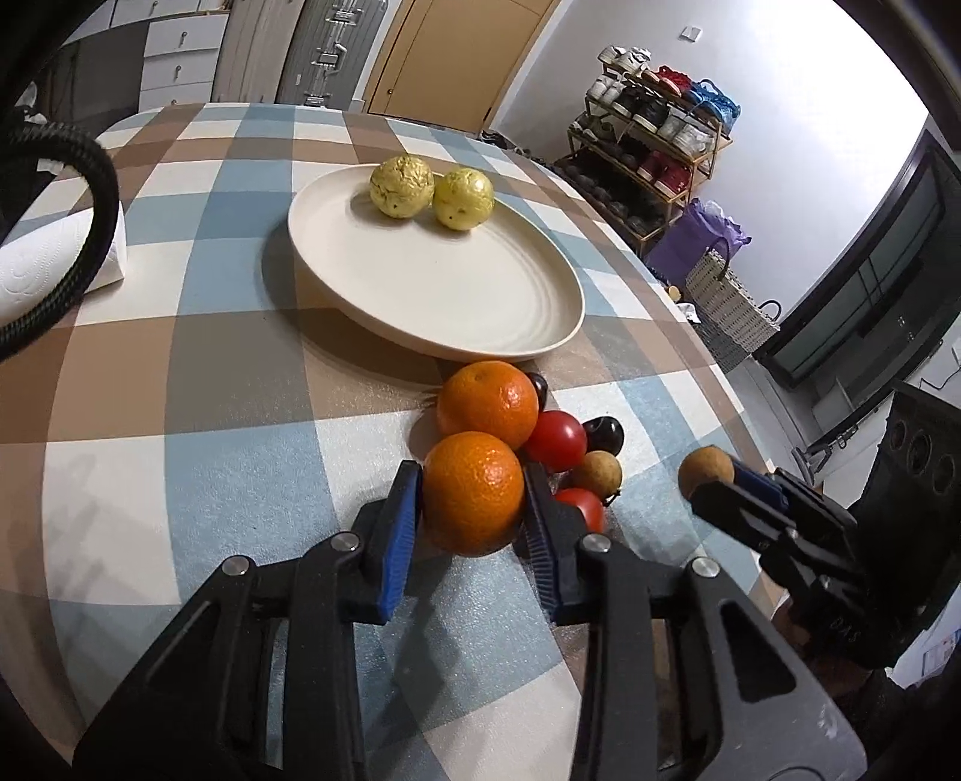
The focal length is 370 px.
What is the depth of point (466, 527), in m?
0.101
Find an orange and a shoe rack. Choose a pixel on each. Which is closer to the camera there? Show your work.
Orange: at (473, 511), depth ≈ 10.0 cm
Shoe rack: at (649, 139), depth ≈ 128.8 cm
Depths: 10.0 < 128.8
Answer: orange
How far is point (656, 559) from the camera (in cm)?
16.8
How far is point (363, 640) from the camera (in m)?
0.098
